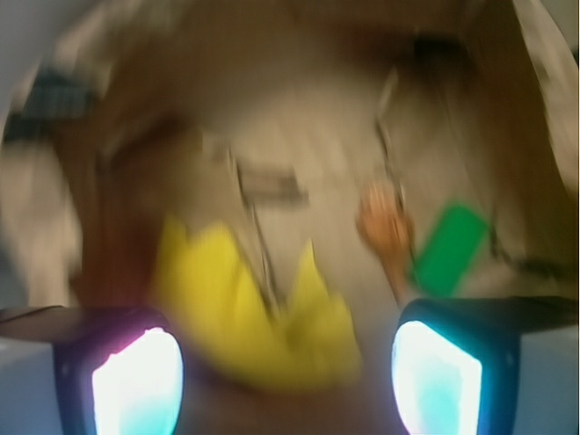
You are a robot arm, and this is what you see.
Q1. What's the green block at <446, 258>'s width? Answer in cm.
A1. Something like 3.2 centimetres.

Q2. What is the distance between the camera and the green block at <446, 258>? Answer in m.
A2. It's about 0.194 metres away.

